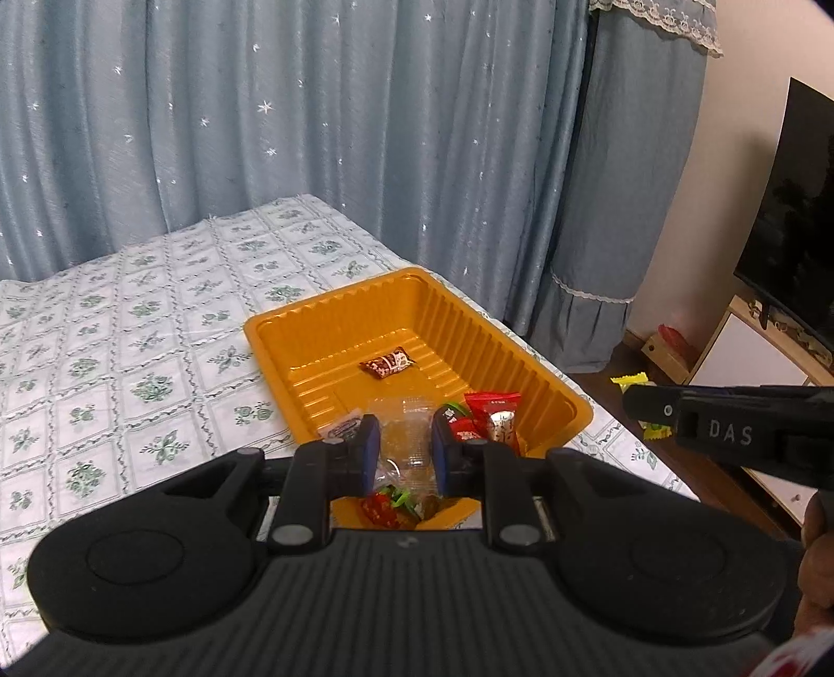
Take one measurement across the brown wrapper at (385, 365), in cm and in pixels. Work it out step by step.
True span ≈ 4.8 cm
Edge pixels: (368, 373), (409, 355)
Span in pixels = √((409 - 368)² + (373 - 355)²) = 45 px
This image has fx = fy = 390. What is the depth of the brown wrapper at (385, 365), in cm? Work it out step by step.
Depth = focal length · true span / span in pixels = 390 · 4.8 / 45 = 41.6 cm
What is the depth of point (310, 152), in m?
0.81
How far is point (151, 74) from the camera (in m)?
0.50
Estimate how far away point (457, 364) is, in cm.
41.7
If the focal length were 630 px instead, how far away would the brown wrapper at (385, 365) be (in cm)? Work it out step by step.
Depth = focal length · true span / span in pixels = 630 · 4.8 / 45 = 67.2 cm
